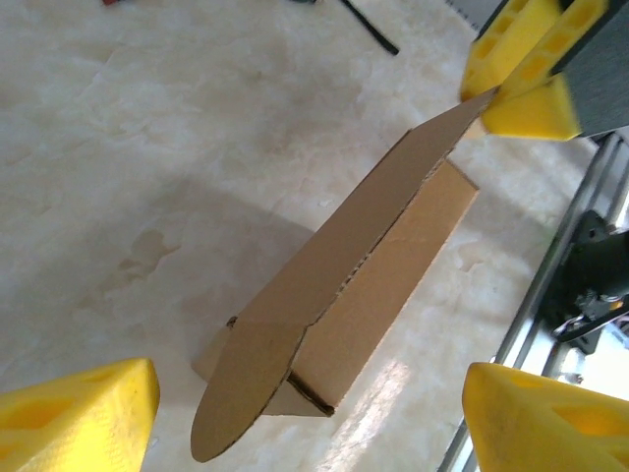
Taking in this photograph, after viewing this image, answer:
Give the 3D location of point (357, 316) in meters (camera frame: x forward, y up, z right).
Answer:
(0.156, -0.031, 0.020)

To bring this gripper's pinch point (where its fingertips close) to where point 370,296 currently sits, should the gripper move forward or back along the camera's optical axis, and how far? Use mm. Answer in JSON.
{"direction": "forward", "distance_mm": 68}

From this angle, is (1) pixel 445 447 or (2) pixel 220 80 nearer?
(1) pixel 445 447

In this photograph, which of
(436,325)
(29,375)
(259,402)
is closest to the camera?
(259,402)

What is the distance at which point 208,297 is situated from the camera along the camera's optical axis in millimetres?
291

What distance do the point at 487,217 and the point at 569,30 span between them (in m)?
0.302

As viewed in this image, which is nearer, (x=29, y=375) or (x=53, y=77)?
(x=29, y=375)

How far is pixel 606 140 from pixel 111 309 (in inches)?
28.84

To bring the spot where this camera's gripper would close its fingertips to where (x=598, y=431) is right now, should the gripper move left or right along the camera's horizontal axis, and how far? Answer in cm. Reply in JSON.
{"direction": "right", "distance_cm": 5.3}

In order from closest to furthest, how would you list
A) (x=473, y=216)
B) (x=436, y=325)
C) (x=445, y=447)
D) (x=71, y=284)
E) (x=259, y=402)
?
(x=259, y=402)
(x=71, y=284)
(x=445, y=447)
(x=436, y=325)
(x=473, y=216)

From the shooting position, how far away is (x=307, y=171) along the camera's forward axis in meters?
0.370

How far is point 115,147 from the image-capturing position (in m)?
0.311

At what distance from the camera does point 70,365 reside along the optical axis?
24.4 cm

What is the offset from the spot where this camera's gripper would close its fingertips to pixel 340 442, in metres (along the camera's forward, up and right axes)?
(0.189, -0.115, 0.023)

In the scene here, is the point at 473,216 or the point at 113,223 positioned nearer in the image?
the point at 113,223

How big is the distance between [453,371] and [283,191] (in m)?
0.220

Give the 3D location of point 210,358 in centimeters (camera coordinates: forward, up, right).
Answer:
(26.5, -8.2, -6.7)

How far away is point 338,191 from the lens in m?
0.374

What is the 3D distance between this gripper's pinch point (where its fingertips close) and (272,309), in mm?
37

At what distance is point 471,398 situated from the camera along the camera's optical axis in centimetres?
9.1

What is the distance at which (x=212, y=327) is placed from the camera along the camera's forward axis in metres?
0.283

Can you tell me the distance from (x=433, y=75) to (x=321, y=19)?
0.162 meters

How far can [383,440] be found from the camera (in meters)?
0.294

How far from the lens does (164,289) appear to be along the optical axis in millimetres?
282

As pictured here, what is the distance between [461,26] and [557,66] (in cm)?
51.7

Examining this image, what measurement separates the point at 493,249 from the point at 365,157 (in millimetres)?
171

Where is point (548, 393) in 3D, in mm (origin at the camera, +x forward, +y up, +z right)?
(74, -30, 46)
